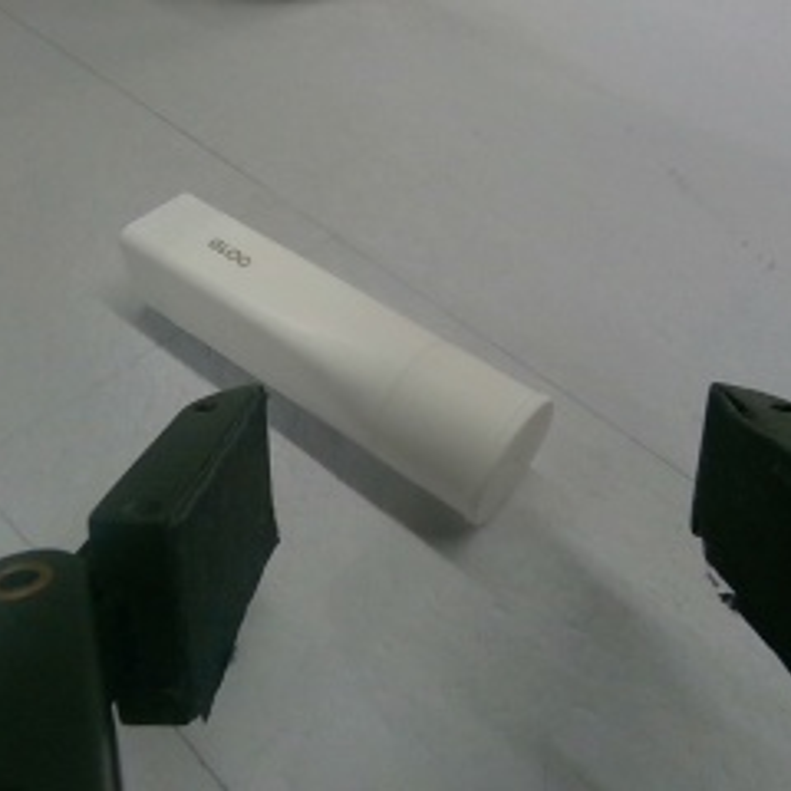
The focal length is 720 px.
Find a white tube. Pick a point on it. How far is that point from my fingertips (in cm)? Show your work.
Where the fingertips would meet: at (477, 436), depth ≈ 11.2 cm
White tube: at (410, 397), depth ≈ 11.9 cm
Forward = object depth - fingertip depth = 11.9 - 11.2 = 0.7 cm
Right of the fingertips ≈ -1.1 cm
Down from the fingertips ≈ -0.6 cm
Total distance = sqrt(forward^2 + right^2 + down^2) = sqrt(0.7^2 + (-1.1)^2 + (-0.6)^2) = 1.4 cm
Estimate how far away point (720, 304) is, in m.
0.17
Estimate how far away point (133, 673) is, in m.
0.07
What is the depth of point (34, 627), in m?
0.06
